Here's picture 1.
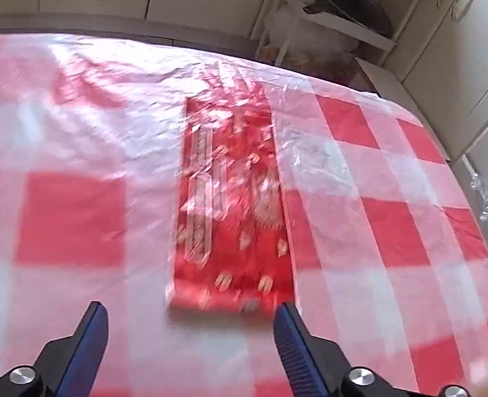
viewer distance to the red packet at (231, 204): 8 in
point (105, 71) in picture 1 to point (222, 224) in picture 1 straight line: 6 in
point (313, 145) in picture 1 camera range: 10 in
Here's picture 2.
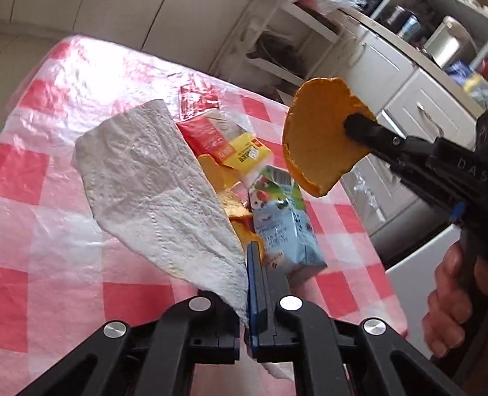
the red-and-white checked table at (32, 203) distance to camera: 6 in
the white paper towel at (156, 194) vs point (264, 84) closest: The white paper towel at (156, 194)
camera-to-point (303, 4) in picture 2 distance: 36 in
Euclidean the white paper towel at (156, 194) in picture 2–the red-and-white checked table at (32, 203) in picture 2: 5 in
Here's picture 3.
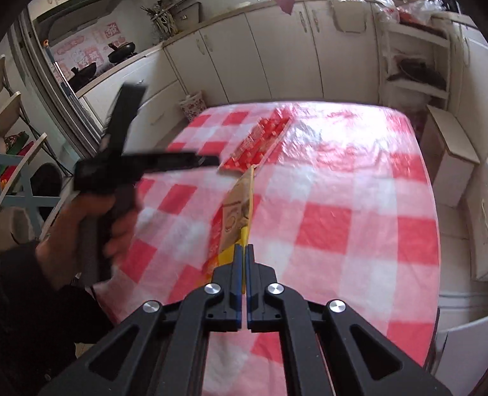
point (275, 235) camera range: 8 in
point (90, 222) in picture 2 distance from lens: 7 in
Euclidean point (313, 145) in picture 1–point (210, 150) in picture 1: 3 in
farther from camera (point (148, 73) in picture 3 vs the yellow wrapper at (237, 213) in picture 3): Point (148, 73) in picture 3
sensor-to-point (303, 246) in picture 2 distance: 9 in
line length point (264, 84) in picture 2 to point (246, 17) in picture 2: 13 in
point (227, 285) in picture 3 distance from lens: 3 in
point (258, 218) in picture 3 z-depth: 9 in
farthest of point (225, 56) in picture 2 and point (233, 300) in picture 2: Point (225, 56) in picture 2
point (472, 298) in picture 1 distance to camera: 9 in
